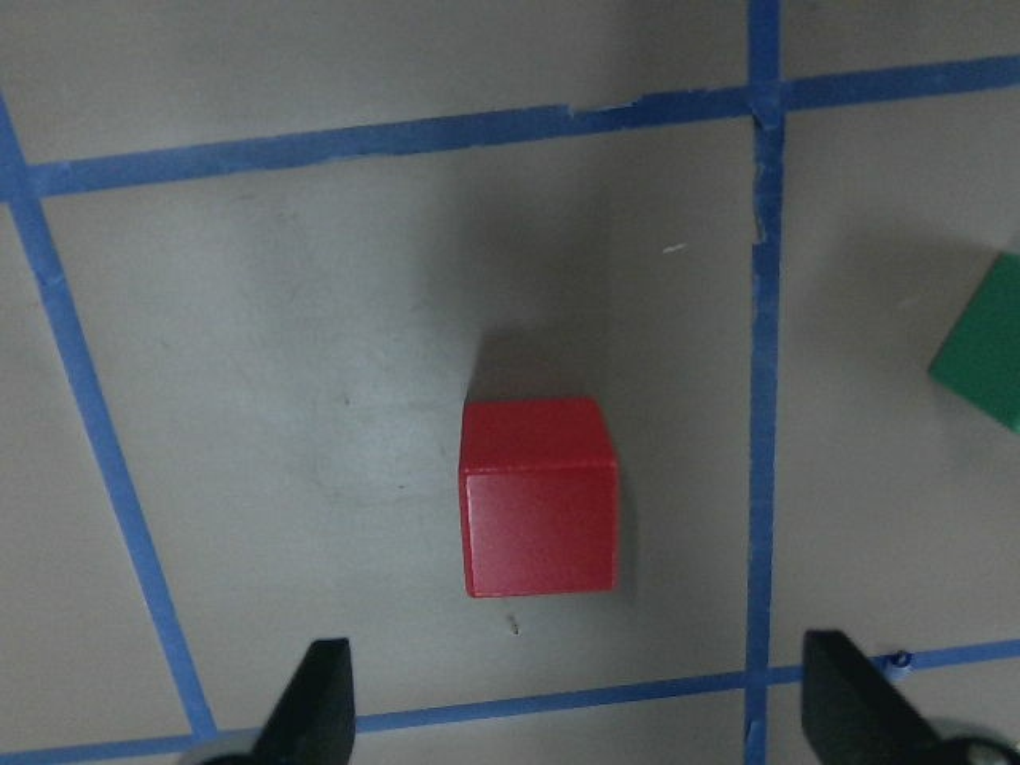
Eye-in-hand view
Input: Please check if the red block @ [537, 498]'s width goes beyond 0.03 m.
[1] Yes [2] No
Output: 1
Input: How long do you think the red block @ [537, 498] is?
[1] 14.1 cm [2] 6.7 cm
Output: 2
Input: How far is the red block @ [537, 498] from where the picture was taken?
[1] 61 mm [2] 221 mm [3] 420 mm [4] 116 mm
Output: 2
